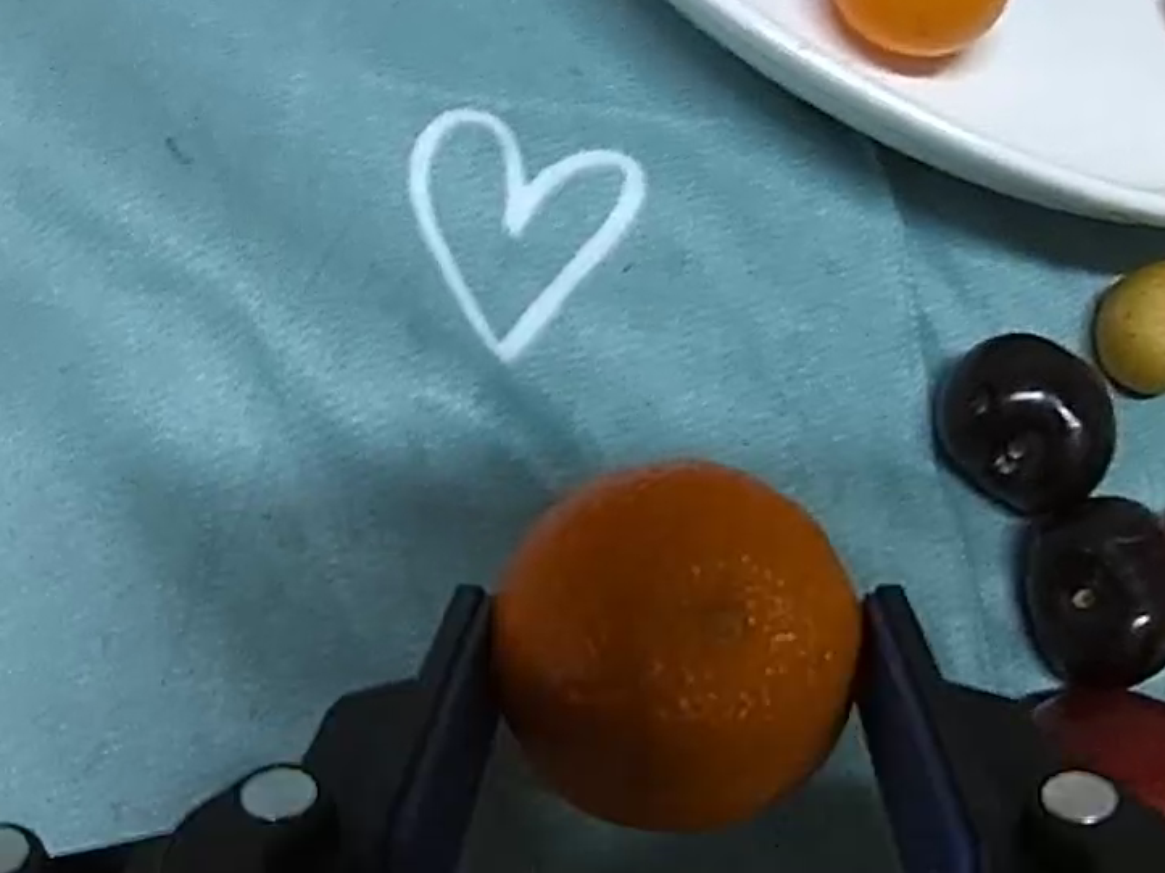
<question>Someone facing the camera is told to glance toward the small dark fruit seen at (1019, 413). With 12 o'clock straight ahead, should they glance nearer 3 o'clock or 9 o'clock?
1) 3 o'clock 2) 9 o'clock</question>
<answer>2</answer>
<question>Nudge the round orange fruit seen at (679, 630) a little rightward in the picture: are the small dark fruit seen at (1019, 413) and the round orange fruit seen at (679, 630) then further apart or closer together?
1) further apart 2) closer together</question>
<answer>2</answer>
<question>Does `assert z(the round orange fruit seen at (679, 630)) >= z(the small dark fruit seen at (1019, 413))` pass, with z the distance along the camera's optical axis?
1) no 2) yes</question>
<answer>1</answer>
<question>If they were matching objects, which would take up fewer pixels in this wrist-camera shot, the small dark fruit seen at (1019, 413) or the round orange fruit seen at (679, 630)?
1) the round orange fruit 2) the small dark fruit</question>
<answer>2</answer>
